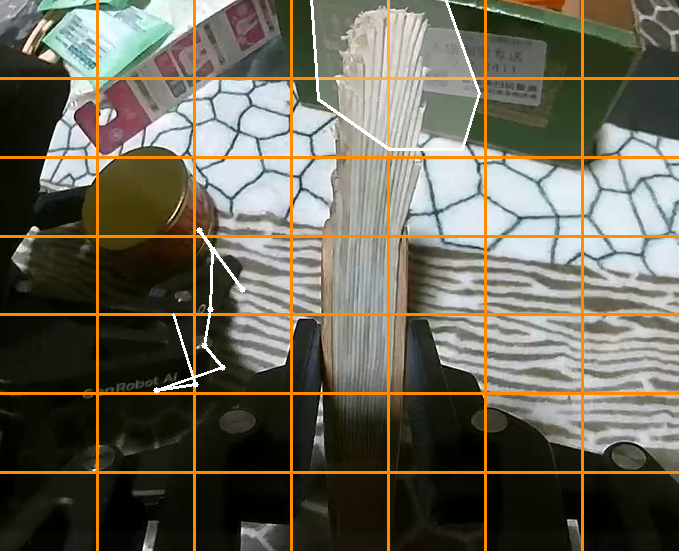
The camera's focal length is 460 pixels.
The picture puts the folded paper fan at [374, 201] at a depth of 0.102 m.
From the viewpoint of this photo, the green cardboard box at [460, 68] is 0.181 m away.
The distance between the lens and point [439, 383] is 0.093 m.
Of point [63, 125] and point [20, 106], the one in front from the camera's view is point [20, 106].
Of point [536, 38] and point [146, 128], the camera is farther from point [146, 128].
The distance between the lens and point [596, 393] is 0.175 m.
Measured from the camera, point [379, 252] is 0.105 m away.
